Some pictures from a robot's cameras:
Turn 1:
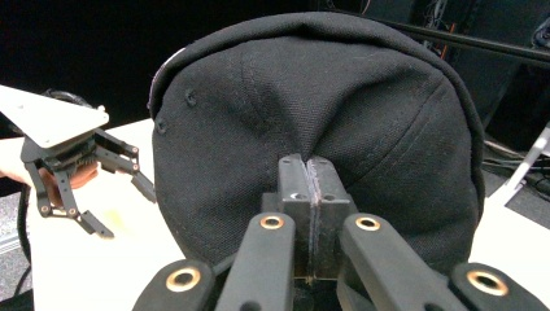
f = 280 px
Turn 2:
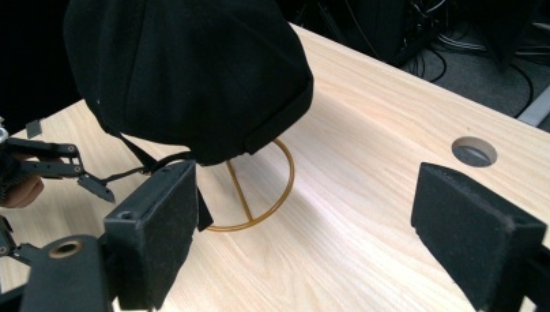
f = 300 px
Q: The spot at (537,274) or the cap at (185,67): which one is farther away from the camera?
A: cap at (185,67)
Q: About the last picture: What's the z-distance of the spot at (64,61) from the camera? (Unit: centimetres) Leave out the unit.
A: 103.8
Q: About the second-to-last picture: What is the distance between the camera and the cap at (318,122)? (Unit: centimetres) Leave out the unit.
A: 10.2
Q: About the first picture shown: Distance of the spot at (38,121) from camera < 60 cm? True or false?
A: true
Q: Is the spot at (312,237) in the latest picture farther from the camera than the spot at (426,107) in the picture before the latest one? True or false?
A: true
